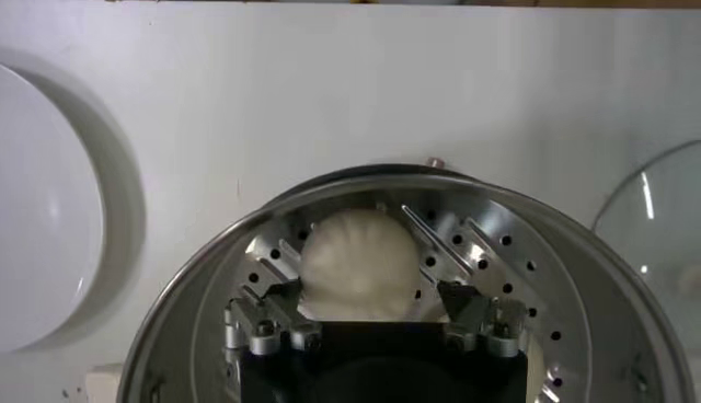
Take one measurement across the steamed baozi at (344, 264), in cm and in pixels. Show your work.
Real span ≈ 7.9 cm
Endpoints: (299, 264), (418, 266)
Apparent span = √((418 - 299)² + (266 - 264)²) = 119 px
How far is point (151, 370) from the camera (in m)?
0.20
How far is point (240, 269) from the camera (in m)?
0.24
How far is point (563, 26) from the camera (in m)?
0.36
